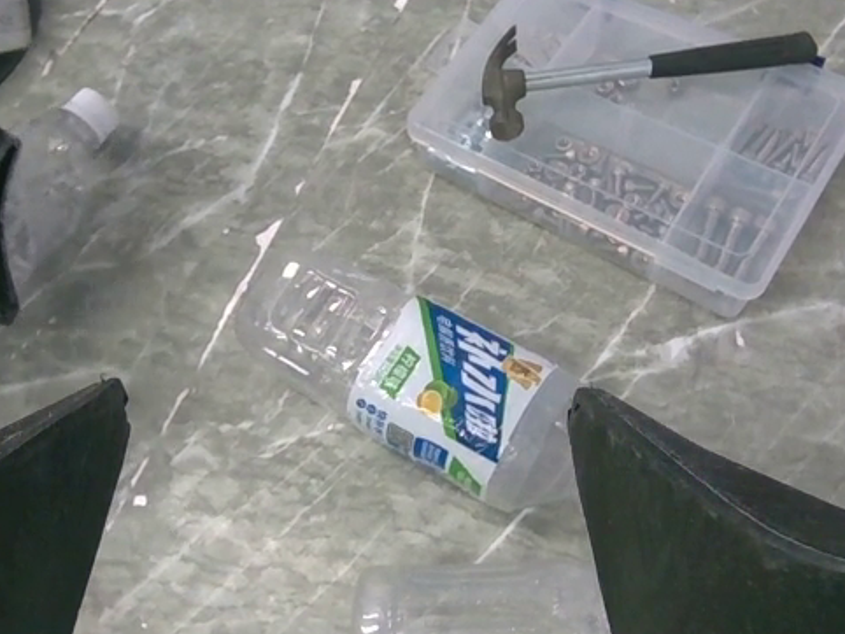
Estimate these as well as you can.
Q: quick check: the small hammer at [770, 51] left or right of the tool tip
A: right
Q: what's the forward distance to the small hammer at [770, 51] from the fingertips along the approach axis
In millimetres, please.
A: about 265 millimetres
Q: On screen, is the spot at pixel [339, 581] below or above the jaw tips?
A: below
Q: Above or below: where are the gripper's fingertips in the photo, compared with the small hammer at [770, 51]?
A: below
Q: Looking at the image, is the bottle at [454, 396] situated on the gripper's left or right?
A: right
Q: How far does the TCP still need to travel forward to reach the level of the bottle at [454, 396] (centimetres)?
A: about 9.7 centimetres
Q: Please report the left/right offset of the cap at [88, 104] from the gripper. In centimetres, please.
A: left: 18.6 centimetres
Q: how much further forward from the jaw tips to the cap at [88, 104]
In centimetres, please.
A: about 34.9 centimetres
